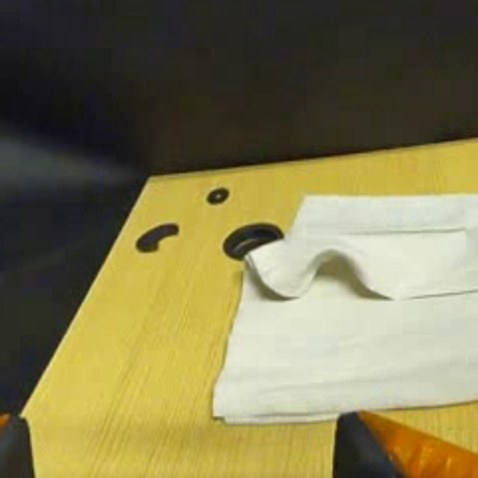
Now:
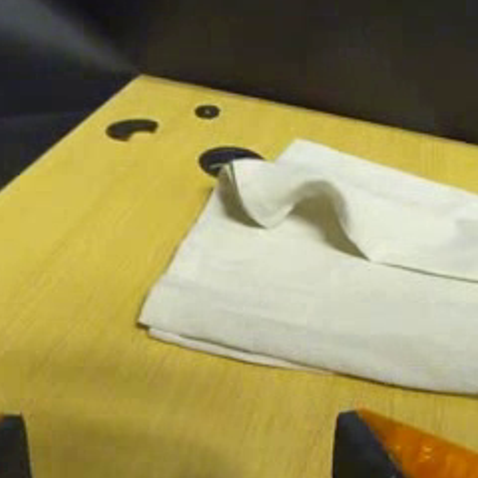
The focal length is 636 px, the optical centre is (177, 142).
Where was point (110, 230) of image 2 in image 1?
[173, 339]
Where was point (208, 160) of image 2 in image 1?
[231, 246]
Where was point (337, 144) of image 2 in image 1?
[341, 189]
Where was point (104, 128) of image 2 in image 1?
[134, 243]
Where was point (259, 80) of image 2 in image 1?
[256, 149]
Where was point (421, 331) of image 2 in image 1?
[458, 352]
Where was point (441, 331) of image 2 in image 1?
[476, 346]
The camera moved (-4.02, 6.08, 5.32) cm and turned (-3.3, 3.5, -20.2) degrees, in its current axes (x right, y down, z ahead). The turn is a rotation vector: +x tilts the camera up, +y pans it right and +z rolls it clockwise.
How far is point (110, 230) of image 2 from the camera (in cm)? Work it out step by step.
In image 1: (173, 339)
Lens distortion: too large to triangulate
Estimated depth ≈ 41.7 cm
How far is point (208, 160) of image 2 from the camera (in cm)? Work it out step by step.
In image 1: (231, 246)
Lens distortion: too large to triangulate
Estimated depth ≈ 50.5 cm
